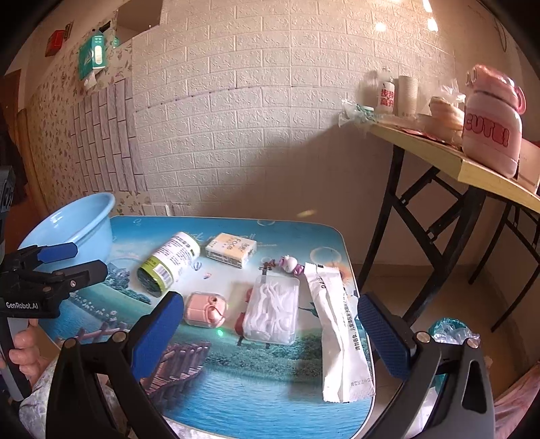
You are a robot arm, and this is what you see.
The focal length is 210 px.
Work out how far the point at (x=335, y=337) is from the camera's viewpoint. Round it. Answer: From where the picture was taken, the point at (x=335, y=337) is about 17 cm away.
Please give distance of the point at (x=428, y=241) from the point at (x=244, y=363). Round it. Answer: Taking depth into account, the point at (x=428, y=241) and the point at (x=244, y=363) are 47 cm apart.
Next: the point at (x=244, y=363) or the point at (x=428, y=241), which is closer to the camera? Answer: From the camera's viewpoint, the closer of the point at (x=244, y=363) and the point at (x=428, y=241) is the point at (x=244, y=363).
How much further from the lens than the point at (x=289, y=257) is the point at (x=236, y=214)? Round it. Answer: How much farther the point at (x=236, y=214) is than the point at (x=289, y=257) from the camera: 63 cm.
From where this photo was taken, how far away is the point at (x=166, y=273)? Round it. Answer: The point at (x=166, y=273) has a depth from the camera of 23 cm.
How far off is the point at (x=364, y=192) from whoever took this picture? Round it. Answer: Measured from the camera, the point at (x=364, y=192) is 76 cm away.
